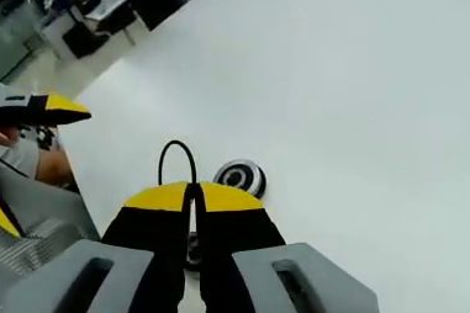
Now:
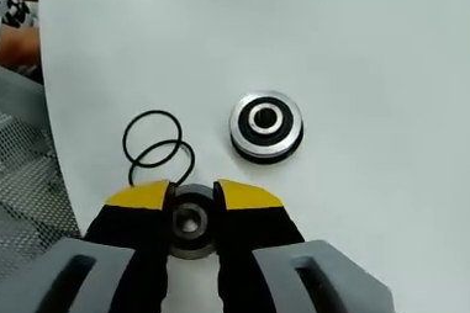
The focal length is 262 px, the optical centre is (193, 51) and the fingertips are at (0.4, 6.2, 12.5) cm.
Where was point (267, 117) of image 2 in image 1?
[235, 178]
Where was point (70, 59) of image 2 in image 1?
[93, 170]
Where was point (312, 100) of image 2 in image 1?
[274, 154]
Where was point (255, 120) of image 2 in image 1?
[228, 181]
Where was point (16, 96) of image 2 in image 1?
[61, 205]
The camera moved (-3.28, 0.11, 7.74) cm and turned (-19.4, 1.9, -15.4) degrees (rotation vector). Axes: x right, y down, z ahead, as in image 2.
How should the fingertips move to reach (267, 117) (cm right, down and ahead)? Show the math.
Match in image 1: (235, 178)
Lens distortion: large, but it mostly cancels out here
With the camera's turn undone = (235, 178) rotated by (19.4, -1.9, 15.4) degrees = (202, 86)
Parallax in x = 202 - 267 = -65 px
Pixels from centre = 202 - 193 = 9 px
Depth = (focal length × move right - pixels from centre × move ahead) / parallax = (262 × (-3.28) - 9 × 7.74) / (-65) = (-859.36 - 69.66) / (-65) = -929.02 / (-65) = 14.3 cm
Right of the camera ≈ 4.2 cm
Down from the camera ≈ 3.8 cm
Offset = (right, down, depth) - fingertips = (4.2, 3.8, 14.3) - (0.4, 6.2, 12.5) = (3.8, -2.4, 1.8) cm
Would the fingertips close on that exact spot? no
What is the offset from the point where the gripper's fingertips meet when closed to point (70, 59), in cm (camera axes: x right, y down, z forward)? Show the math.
Match in image 1: (93, 170)
Lens distortion: too large to triangulate
Depth ≈ 25.6 cm
Right of the camera ≈ -13.0 cm
Down from the camera ≈ 0.9 cm
Offset = (right, down, depth) - fingertips = (-13.0, 0.9, 25.6) - (0.4, 6.2, 12.5) = (-13.4, -5.3, 13.1) cm
Would the fingertips close on that exact spot? no
